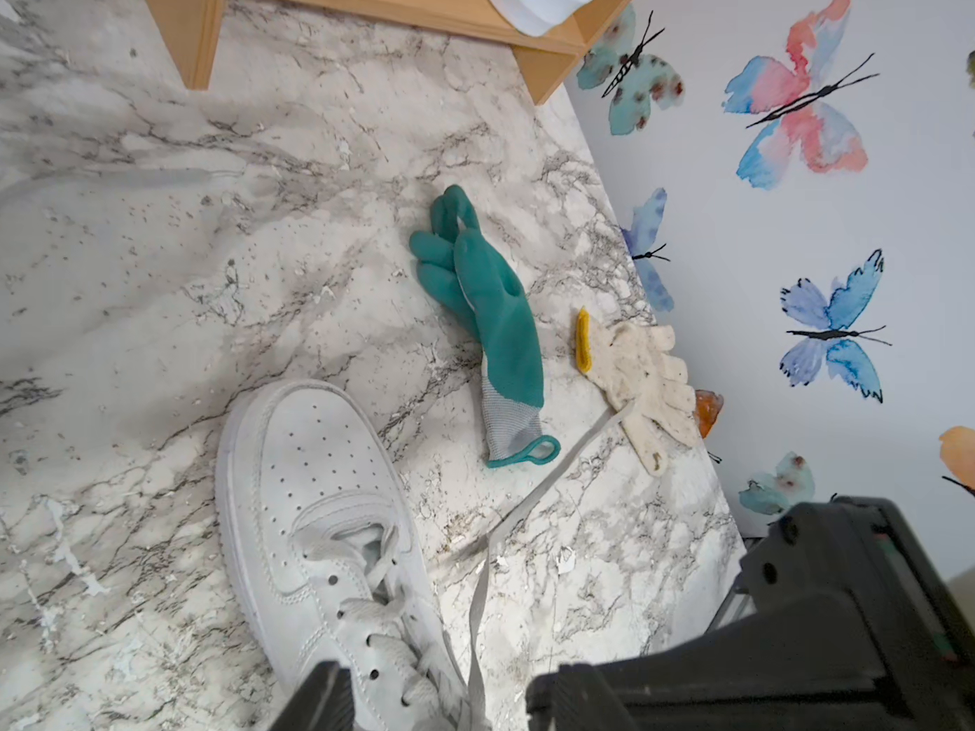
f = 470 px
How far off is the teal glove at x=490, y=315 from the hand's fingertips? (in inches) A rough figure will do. The teal glove at x=490, y=315 is 11 in away.
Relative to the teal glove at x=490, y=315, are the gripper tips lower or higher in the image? The gripper tips are lower in the image.
